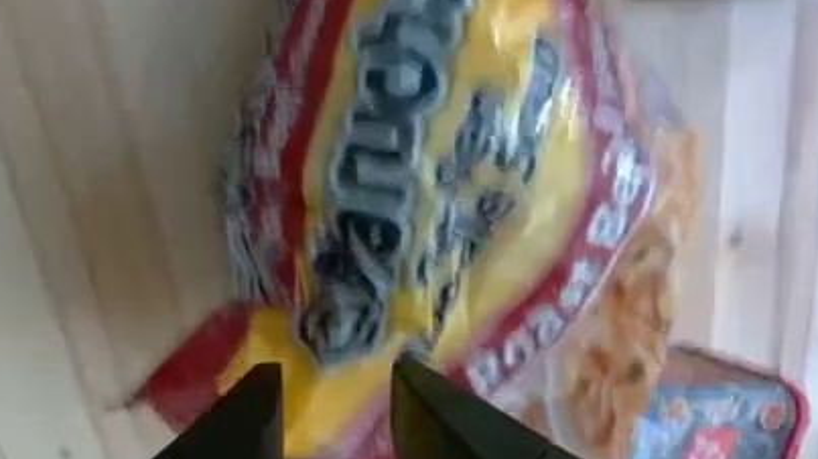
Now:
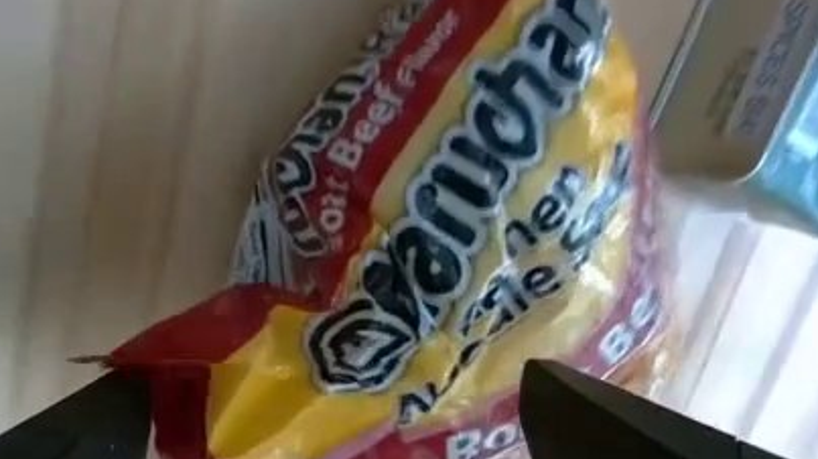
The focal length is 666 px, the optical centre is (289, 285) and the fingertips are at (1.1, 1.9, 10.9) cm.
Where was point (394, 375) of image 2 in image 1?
[379, 338]
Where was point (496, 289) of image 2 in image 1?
[447, 230]
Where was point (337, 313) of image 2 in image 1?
[310, 304]
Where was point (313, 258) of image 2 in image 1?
[276, 262]
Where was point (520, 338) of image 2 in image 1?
[495, 257]
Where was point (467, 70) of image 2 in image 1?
[349, 39]
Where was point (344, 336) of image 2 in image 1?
[324, 320]
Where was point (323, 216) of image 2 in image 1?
[266, 229]
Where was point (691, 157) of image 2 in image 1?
out of view
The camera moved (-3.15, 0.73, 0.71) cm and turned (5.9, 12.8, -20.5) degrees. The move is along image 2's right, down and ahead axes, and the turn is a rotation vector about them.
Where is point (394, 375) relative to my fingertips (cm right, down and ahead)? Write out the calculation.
Same point in image 1: (379, 338)
Lens distortion: small
Corrected for the turn = (379, 338) rotated by (-5.9, -12.8, 20.5) degrees = (196, 409)
Shift in x = 196 - 394 = -198 px
Pixels from centre = 196 - 289 = -93 px
Depth = (focal length * move right - pixels from centre * move ahead) / shift = (666 * (-3.15) - (-93) * 0.71) / (-198) = (-2097.9 - (-66.03)) / (-198) = -2031.87 / (-198) = 10.3 cm
Right of the camera = (x - centre x) * depth / focal length = (394 - 289) * 10.3 / 666 = 1.6 cm
Down from the camera = (y - centre y) * depth / focal length = (375 - 285) * 10.3 / 666 = 1.4 cm
Offset = (right, down, depth) - fingertips = (1.6, 1.4, 10.3) - (1.1, 1.9, 10.9) = (0.5, -0.5, -0.6) cm
Between the fingers? yes
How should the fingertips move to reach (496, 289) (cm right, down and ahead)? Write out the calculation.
Same point in image 1: (447, 230)
Lens distortion: small
Corrected for the turn = (447, 230) rotated by (-5.9, -12.8, 20.5) degrees = (295, 329)
Shift in x = 295 - 496 = -201 px
Pixels from centre = 295 - 289 = 6 px
Depth = (focal length * move right - pixels from centre * move ahead) / shift = (666 * (-3.15) - 6 * 0.71) / (-201) = (-2097.9 - 4.26) / (-201) = -2102.16 / (-201) = 10.5 cm
Right of the camera = (x - centre x) * depth / focal length = (496 - 289) * 10.5 / 666 = 3.3 cm
Down from the camera = (y - centre y) * depth / focal length = (289 - 285) * 10.5 / 666 = 0.1 cm
Offset = (right, down, depth) - fingertips = (3.3, 0.1, 10.5) - (1.1, 1.9, 10.9) = (2.2, -1.8, -0.4) cm
Between the fingers? no
